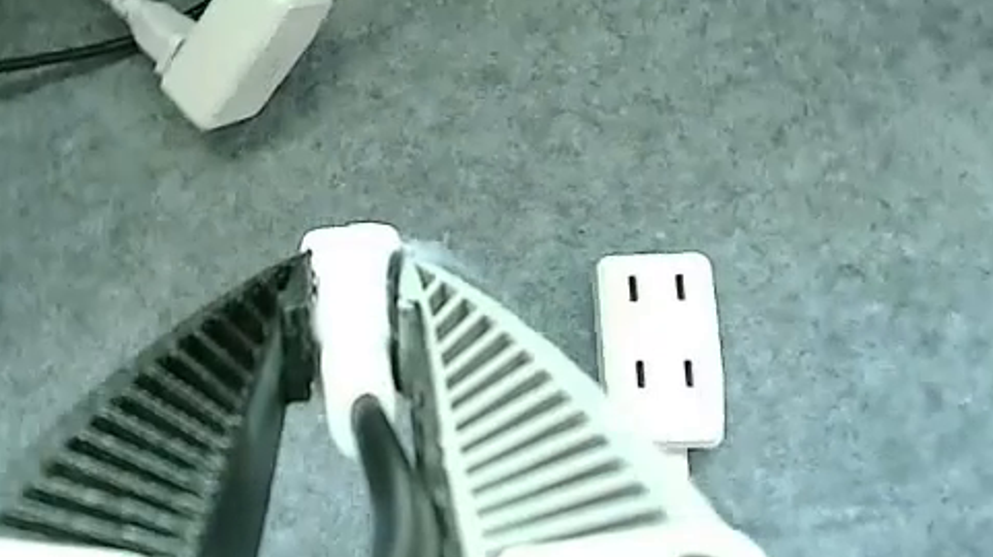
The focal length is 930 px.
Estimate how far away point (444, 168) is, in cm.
27.4
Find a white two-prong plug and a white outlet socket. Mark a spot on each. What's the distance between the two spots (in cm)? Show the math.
White two-prong plug: pixel (349, 275), depth ≈ 13.3 cm
White outlet socket: pixel (659, 347), depth ≈ 23.8 cm
Offset across the image ≈ 8.3 cm
Depth offset = 23.8 − 13.3 = 10.5 cm
Distance = √(offset across the image² + depth offset²) = √(8.3² + 10.5²) = 13.4 cm
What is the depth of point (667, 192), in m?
0.27
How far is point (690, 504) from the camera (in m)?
0.08
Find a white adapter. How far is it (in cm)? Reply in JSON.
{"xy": [244, 44], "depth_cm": 25.2}
